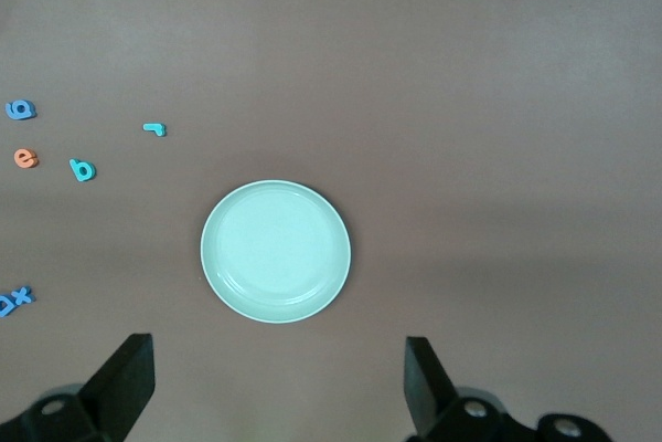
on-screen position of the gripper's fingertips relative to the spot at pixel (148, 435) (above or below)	above
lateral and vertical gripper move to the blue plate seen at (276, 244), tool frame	left: 3.3 cm / down: 6.1 cm
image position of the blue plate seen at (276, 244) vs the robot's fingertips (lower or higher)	higher
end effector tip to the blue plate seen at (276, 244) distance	41.8 cm
